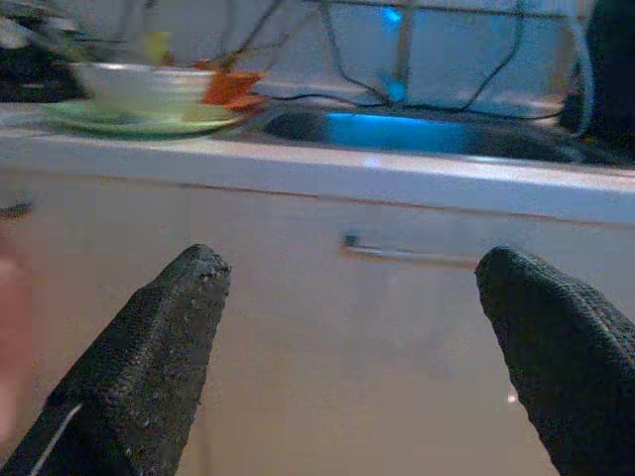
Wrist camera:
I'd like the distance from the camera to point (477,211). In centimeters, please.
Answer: 40.5 cm
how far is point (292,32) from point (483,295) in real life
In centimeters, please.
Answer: 83.2 cm
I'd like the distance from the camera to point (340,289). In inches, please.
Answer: 18.1 in
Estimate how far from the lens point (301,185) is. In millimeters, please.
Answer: 404 mm
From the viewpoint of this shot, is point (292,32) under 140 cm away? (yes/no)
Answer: Yes
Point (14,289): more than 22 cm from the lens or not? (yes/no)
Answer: Yes
